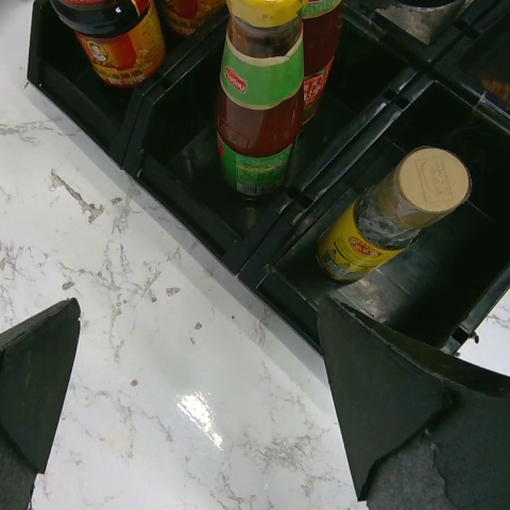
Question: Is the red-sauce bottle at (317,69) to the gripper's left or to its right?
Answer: right

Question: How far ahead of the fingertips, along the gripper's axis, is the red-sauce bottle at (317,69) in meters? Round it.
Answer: 0.17 m

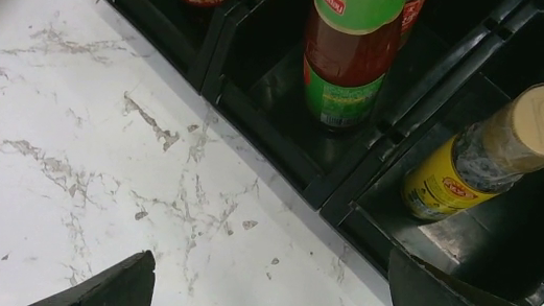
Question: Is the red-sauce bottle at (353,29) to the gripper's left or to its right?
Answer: right

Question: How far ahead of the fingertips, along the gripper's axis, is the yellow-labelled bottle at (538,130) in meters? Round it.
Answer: 0.04 m

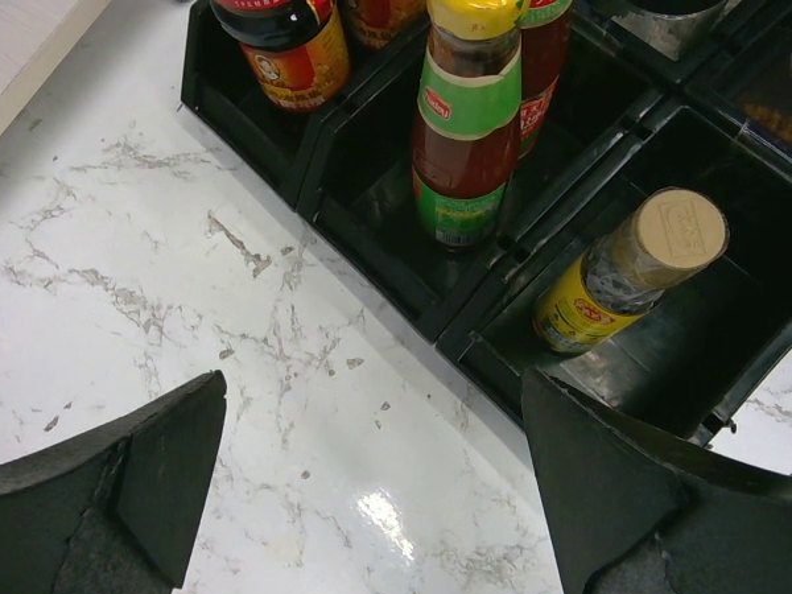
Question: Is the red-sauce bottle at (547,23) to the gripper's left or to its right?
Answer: right

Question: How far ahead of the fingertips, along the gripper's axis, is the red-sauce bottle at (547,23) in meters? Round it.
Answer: 0.16 m

